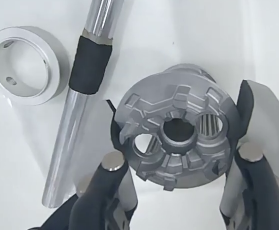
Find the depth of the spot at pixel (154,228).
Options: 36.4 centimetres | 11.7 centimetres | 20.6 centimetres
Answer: 20.6 centimetres
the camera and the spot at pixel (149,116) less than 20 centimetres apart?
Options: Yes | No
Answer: Yes
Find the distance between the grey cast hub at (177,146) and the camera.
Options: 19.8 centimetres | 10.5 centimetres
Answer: 10.5 centimetres
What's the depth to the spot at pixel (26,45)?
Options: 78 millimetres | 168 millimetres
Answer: 168 millimetres
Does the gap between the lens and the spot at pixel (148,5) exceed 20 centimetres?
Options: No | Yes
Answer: No
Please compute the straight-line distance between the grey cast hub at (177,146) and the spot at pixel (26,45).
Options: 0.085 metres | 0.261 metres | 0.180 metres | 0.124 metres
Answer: 0.124 metres
